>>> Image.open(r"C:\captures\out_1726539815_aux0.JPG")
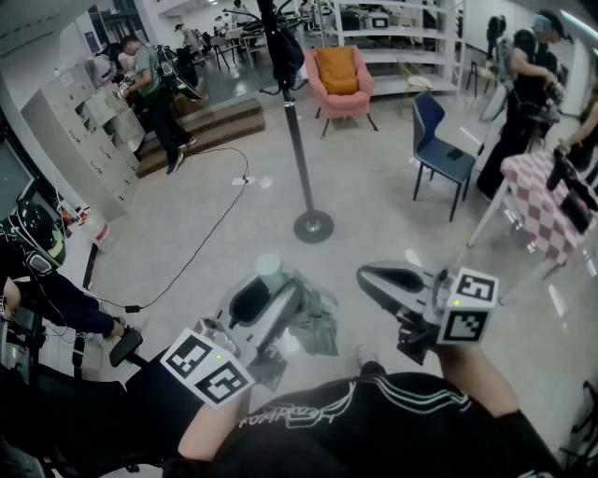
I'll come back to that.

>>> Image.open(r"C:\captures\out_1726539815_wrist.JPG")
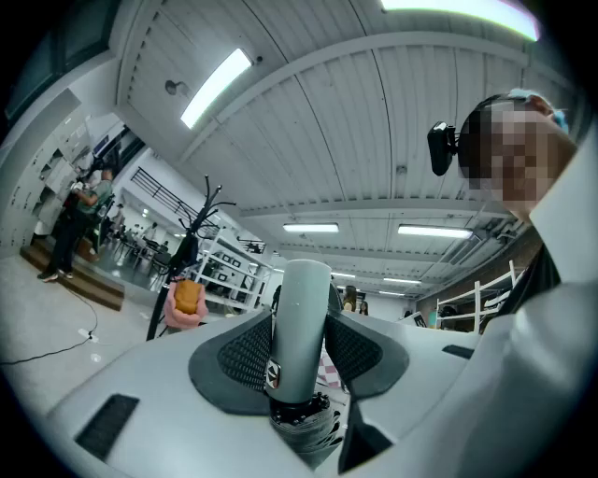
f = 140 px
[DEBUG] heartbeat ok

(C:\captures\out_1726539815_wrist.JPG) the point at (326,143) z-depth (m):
1.5
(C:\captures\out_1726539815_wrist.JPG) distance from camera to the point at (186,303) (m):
1.7
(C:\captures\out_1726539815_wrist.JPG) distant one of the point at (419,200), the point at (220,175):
point at (220,175)
